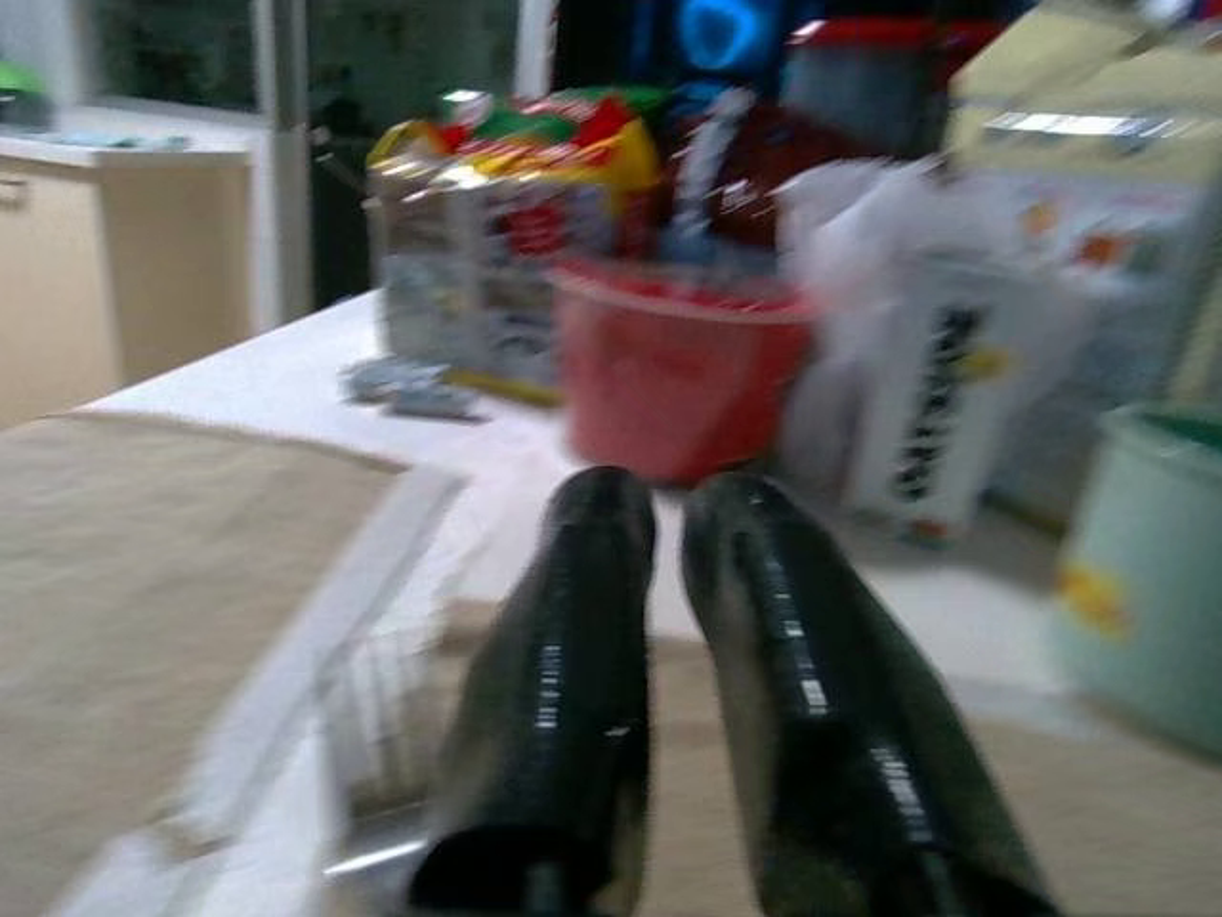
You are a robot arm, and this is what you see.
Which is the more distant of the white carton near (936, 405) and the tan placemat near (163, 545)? The white carton.
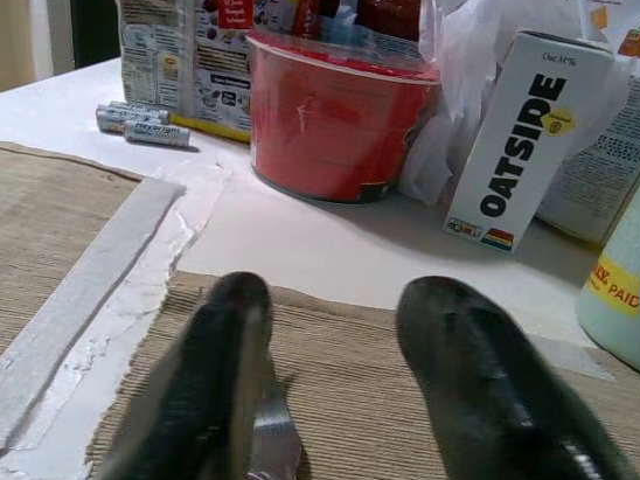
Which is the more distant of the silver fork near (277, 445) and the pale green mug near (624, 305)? The pale green mug.
